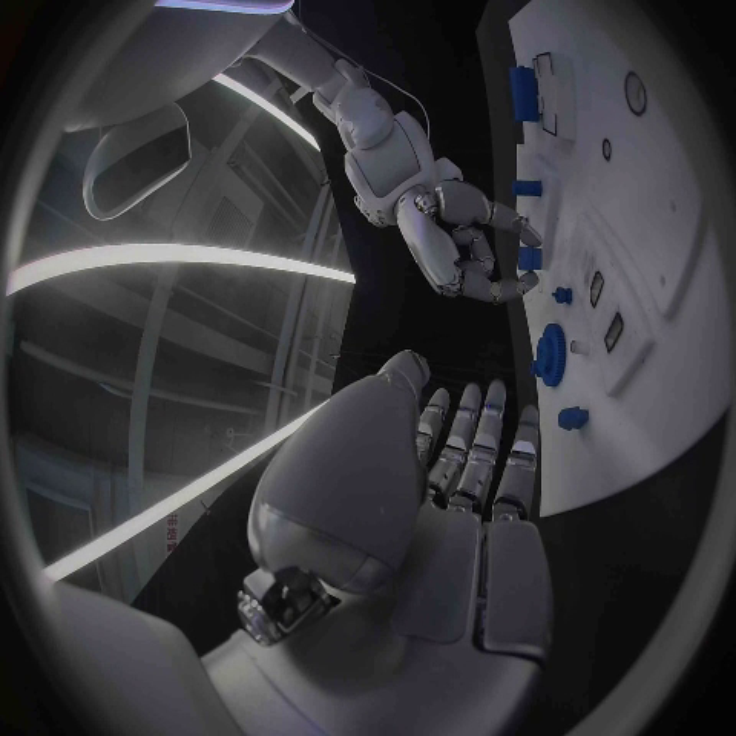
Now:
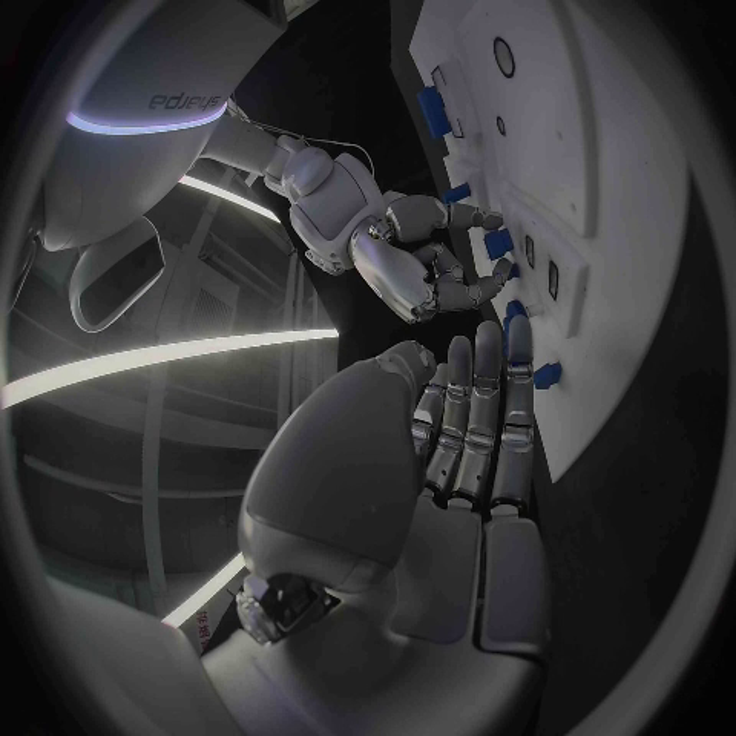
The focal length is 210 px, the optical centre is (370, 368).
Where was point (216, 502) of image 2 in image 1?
[205, 411]
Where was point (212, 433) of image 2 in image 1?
[211, 343]
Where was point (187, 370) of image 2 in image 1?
[197, 275]
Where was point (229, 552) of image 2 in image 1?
[209, 463]
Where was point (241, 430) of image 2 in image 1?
[240, 346]
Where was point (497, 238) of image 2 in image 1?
moved
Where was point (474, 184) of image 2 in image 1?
[549, 187]
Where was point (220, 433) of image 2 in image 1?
[219, 344]
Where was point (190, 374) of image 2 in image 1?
[200, 280]
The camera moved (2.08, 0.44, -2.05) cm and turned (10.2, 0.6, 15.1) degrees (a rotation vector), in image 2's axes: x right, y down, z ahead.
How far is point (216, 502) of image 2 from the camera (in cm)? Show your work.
In image 1: (205, 411)
Lens distortion: too large to triangulate
Depth ≈ 174.6 cm
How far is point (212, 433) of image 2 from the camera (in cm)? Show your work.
In image 1: (211, 343)
Lens distortion: too large to triangulate
Depth ≈ 172.9 cm
